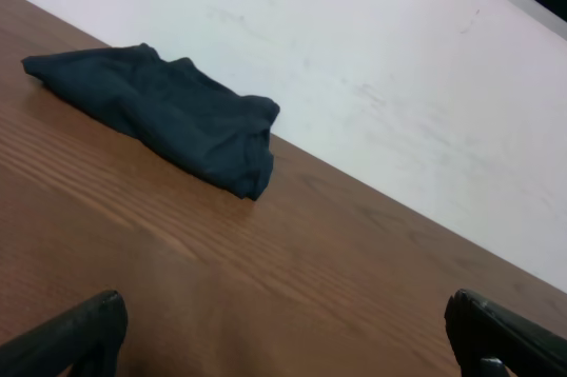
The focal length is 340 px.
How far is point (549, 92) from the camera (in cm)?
54.0
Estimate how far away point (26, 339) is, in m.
0.06
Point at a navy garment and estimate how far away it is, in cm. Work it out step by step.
Position in the image: (151, 97)
Edges: (62, 53), (272, 157)
Size in pixels = √((272 − 62)² + (157 − 53)²) = 234 px
Actual size ≈ 26.8 cm
Depth = focal length × actual size ÷ size in pixels = 340 × 26.8 ÷ 234 = 38.9 cm
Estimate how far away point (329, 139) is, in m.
0.61
